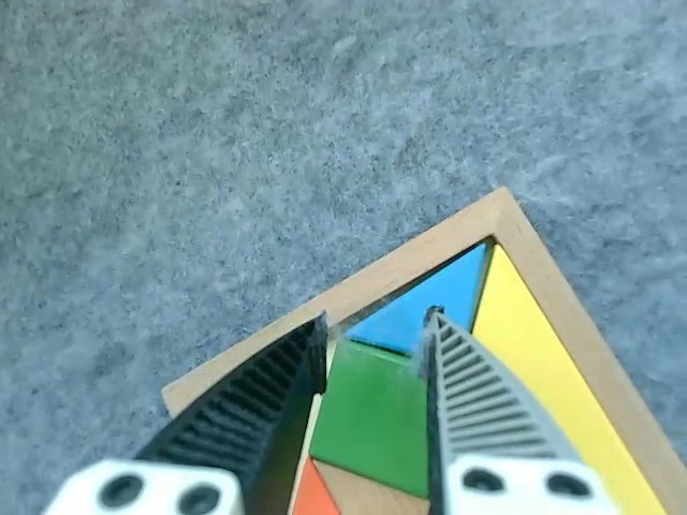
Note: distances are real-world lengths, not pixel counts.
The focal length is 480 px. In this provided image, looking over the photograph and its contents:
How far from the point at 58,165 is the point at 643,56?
7.32 inches

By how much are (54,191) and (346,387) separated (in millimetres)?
121

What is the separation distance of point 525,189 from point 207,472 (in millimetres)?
111

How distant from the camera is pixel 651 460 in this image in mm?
122

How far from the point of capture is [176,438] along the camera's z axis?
8.5 cm

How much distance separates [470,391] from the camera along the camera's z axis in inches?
3.80

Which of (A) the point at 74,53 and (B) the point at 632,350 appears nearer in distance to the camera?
(B) the point at 632,350

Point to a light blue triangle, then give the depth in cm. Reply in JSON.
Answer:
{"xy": [442, 288], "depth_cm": 13.3}

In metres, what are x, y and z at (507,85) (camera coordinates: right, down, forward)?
(0.047, -0.050, 0.141)

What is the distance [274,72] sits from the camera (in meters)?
0.155

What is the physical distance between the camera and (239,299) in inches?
6.06

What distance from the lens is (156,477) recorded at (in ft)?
0.241

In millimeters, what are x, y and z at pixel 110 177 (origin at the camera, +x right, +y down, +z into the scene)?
(-79, -28, 164)

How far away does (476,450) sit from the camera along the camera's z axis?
0.081 m

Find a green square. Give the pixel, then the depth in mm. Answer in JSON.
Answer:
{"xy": [376, 413], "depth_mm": 134}

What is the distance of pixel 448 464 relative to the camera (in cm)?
7.8

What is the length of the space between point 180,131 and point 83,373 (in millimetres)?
87

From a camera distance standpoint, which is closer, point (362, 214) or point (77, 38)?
point (362, 214)
